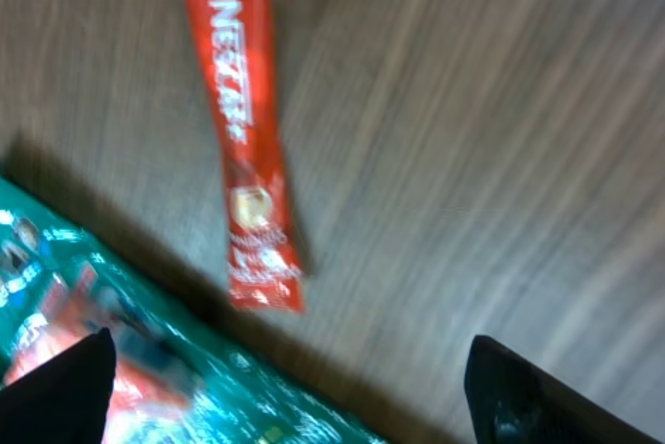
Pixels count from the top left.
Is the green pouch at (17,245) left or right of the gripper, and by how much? Left by 11.7 cm.
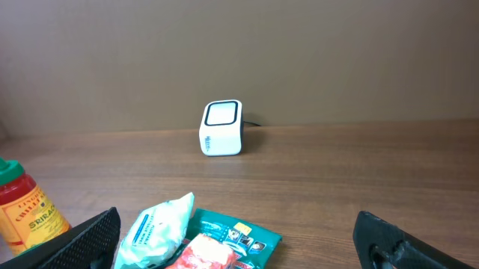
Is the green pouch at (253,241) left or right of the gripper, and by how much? Right by 1.8 cm.
